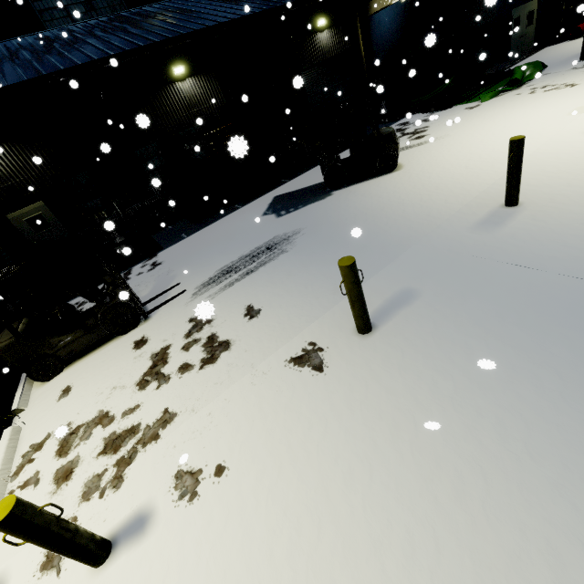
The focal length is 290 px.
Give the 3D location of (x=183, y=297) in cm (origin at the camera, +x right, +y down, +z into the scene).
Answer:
(-264, 15, 714)

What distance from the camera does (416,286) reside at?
4434 millimetres

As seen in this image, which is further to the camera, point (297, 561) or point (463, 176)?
point (463, 176)

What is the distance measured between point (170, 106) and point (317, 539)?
59.0ft

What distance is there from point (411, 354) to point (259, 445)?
206 cm

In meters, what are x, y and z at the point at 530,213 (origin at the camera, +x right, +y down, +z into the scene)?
(4.05, -1.33, 4.96)

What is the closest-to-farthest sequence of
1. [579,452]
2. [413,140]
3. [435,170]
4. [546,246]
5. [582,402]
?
[579,452], [582,402], [546,246], [435,170], [413,140]

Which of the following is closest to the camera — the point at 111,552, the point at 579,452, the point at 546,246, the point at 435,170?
the point at 579,452

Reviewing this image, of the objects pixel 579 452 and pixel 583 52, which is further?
pixel 583 52

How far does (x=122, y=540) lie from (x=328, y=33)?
954 inches

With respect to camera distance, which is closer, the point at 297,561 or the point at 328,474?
the point at 297,561

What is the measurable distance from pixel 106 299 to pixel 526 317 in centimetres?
767

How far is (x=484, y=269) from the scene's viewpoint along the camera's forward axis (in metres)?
4.25

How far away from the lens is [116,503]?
10.7 ft

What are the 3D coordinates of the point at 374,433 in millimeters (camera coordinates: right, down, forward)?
(827, 1422, 2926)

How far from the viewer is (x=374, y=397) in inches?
127

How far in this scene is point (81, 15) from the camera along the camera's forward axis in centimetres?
1427

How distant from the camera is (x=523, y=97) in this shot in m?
11.2

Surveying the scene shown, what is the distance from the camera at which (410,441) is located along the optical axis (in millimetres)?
2766

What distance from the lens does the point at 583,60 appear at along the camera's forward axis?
41.2ft

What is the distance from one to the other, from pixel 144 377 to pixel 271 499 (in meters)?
3.43

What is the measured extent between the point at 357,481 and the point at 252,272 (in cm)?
513

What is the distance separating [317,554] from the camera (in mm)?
2328
